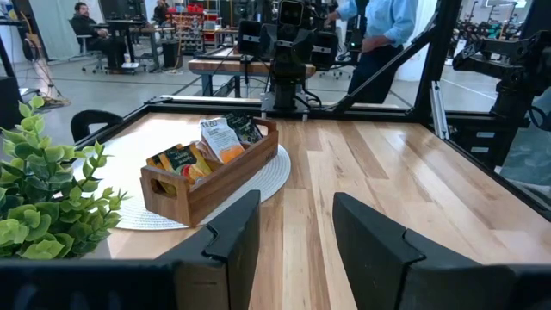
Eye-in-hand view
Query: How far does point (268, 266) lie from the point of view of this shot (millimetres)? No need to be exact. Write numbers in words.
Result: Two hundred ninety-one millimetres.
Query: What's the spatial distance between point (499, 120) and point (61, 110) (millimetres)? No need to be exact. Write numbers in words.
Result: Four thousand two hundred forty-seven millimetres.
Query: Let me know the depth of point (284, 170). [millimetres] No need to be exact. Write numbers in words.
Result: Four hundred seventy-three millimetres.
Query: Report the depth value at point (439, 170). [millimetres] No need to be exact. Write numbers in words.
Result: Four hundred ninety-three millimetres.
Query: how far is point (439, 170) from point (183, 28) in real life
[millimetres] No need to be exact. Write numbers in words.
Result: Four thousand three hundred seventy-nine millimetres.
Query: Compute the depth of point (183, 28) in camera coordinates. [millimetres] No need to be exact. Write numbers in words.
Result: Four thousand sixty-seven millimetres.
